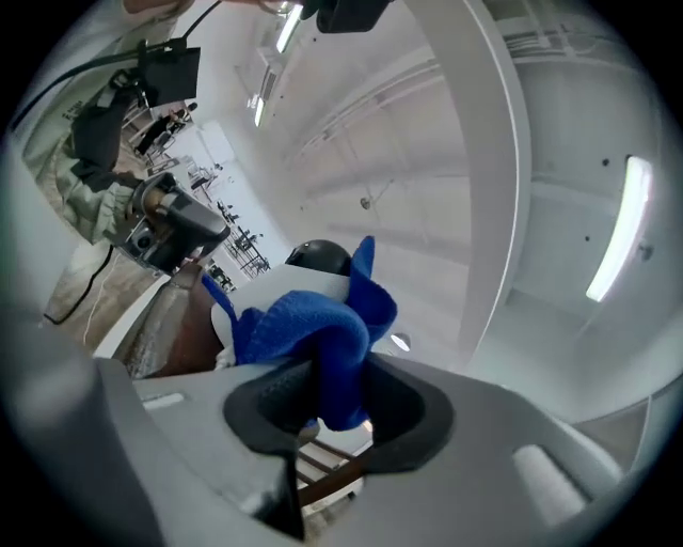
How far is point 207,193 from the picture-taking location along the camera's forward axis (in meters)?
5.722

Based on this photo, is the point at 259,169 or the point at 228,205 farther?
the point at 228,205

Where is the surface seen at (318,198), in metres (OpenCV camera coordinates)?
(-0.749, -2.341, 4.782)

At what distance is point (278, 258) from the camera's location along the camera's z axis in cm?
743.1

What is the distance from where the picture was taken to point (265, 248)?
7.101 meters

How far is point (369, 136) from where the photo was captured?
2.195 m

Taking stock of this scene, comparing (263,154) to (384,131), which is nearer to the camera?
(384,131)

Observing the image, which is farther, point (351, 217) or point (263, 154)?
point (263, 154)

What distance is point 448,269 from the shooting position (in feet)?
9.081

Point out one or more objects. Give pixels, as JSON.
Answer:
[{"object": "cloth", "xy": [312, 327]}]

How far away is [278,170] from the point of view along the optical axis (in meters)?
4.983

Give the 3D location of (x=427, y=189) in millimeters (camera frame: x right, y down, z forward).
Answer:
(1297, -1266, 2140)

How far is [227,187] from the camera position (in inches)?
240.56

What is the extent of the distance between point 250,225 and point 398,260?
663.2cm

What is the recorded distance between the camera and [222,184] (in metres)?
5.964

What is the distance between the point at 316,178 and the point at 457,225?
12.403 ft

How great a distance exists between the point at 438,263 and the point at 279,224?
6.773 m

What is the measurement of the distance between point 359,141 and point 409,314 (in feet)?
15.056
